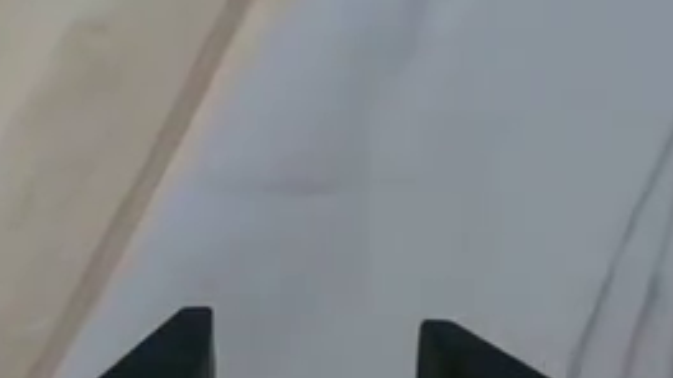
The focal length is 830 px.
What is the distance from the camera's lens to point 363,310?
196 millimetres

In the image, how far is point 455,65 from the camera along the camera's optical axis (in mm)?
235

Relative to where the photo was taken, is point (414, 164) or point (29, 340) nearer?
point (29, 340)

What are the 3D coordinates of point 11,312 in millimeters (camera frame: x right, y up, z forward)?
(-75, -28, 182)

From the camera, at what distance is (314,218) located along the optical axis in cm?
20.6

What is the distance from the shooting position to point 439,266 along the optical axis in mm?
205

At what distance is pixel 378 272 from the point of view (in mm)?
202

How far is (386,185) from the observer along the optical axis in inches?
8.41

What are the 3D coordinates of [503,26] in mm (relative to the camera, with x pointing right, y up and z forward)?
(47, 46, 245)

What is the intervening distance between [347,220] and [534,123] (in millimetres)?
61

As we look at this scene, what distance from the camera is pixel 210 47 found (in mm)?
225

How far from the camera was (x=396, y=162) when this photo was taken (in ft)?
0.713

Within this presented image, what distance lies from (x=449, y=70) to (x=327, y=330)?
0.085m

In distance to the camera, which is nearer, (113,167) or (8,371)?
(8,371)

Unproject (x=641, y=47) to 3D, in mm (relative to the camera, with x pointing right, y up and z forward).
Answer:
(87, 41, 249)

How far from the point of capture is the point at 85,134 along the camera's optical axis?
0.207 m

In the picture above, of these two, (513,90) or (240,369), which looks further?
(513,90)

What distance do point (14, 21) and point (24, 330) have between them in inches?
3.52

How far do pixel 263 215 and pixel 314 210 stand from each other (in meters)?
0.013

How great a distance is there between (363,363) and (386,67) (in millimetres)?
85
